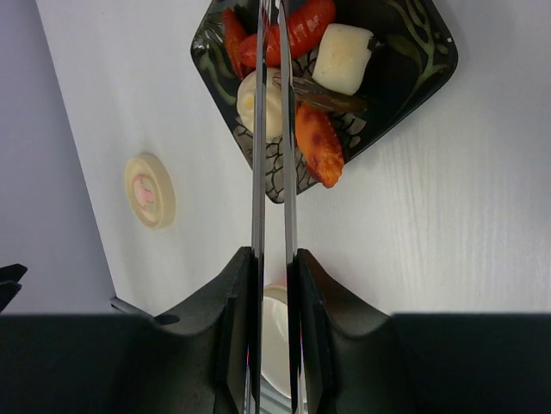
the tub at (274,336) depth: 39.2 cm.
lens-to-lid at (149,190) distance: 49.4 cm.
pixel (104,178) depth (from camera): 64.2 cm.
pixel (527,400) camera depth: 2.9 cm.
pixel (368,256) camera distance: 29.2 cm.
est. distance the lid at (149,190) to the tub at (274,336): 27.5 cm.
